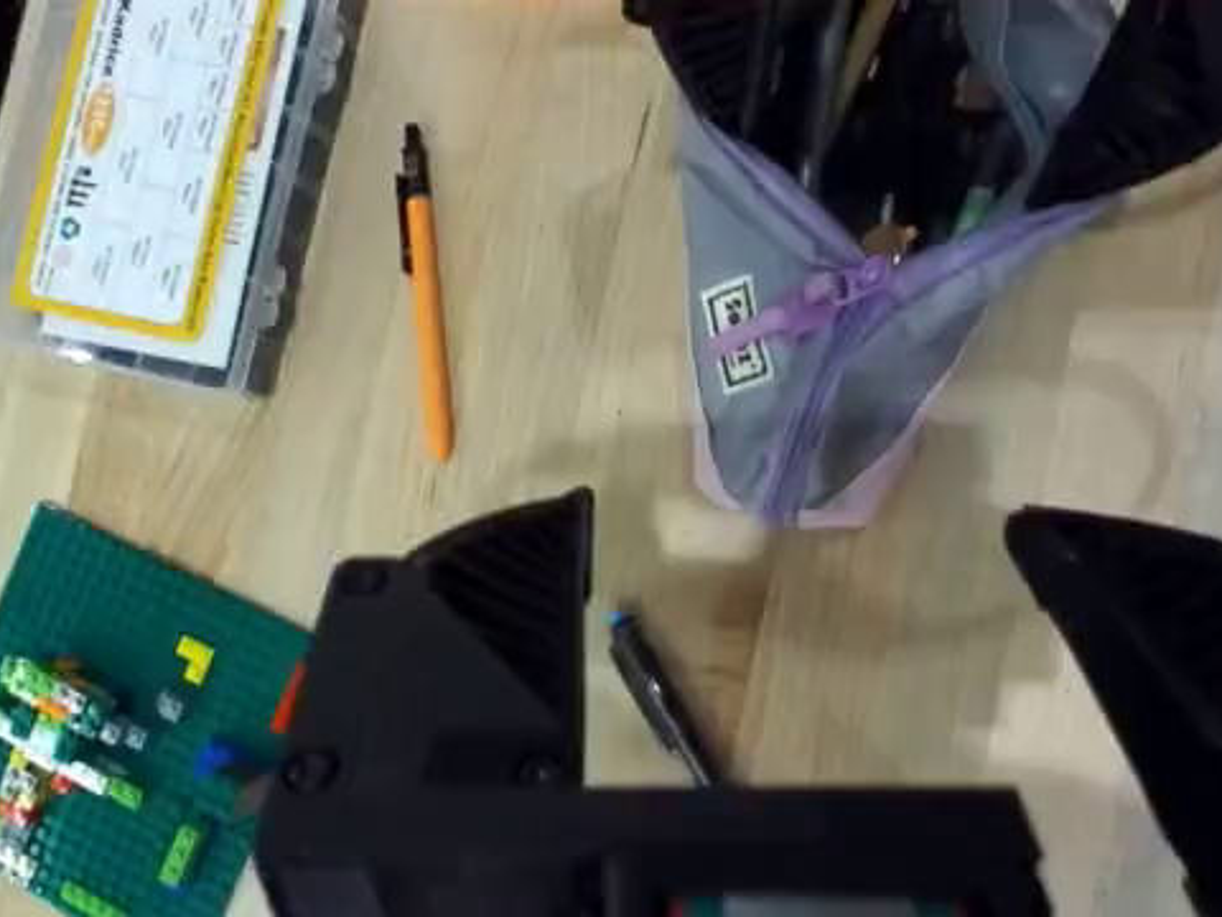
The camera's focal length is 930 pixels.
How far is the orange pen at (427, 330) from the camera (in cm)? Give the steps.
Real size ≈ 14.6 cm
Edges: (406, 126), (441, 461)
Size in pixels = √((441 − 406)² + (461 − 126)²) = 337 px
Distance = focal length × real size / size in pixels = 930 × 14.6 / 337 = 40.3 cm
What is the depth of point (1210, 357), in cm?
34.4
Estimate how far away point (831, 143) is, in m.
0.34
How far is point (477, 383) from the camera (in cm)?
39.7
